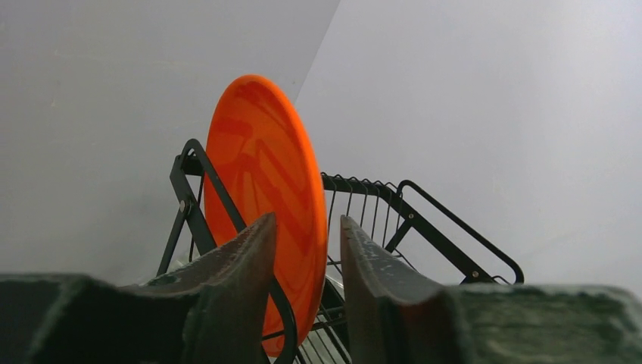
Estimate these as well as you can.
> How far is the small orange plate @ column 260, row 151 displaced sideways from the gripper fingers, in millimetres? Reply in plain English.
I need to move sideways to line up with the small orange plate @ column 260, row 151, and the move is 30 millimetres to the left.
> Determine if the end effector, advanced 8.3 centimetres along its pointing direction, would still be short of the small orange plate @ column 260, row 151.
no
